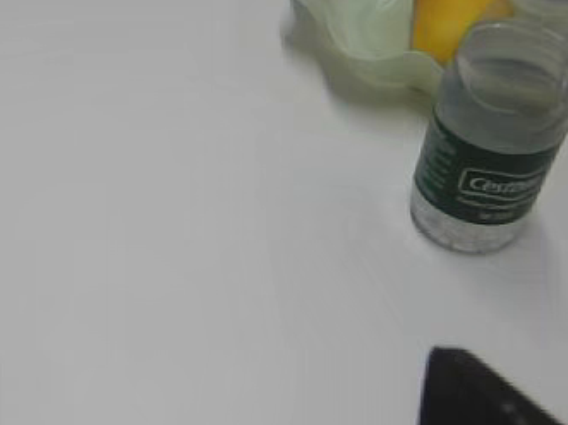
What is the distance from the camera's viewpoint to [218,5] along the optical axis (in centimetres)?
59.3

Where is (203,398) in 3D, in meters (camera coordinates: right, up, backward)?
(-0.037, -0.085, -0.386)

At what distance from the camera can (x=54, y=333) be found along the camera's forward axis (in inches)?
15.74

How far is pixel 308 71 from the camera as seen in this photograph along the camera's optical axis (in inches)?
21.72

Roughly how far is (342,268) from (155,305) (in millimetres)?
100

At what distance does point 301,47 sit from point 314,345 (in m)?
0.23

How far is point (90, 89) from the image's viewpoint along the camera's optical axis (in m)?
0.52

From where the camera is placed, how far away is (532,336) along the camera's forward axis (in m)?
0.43

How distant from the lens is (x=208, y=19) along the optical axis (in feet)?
1.91

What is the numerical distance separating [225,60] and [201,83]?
0.03 metres

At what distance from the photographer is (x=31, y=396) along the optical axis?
14.82 inches

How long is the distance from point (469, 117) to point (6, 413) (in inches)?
9.80

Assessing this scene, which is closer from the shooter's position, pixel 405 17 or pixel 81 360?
pixel 81 360

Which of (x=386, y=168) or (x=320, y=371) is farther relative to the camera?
(x=386, y=168)

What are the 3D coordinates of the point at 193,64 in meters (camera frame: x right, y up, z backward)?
(-0.059, 0.097, -0.547)

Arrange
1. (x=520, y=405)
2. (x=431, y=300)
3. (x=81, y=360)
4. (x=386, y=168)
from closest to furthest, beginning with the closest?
(x=520, y=405) < (x=81, y=360) < (x=431, y=300) < (x=386, y=168)

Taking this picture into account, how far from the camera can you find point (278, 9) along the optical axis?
595mm

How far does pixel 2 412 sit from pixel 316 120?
0.26 metres

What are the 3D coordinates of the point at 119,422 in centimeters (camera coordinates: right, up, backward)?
(-7.3, -9.4, -37.4)

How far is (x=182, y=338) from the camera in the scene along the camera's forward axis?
40.6 centimetres

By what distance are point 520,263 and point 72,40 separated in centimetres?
31.3

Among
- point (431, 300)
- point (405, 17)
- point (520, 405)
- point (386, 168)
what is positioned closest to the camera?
point (520, 405)
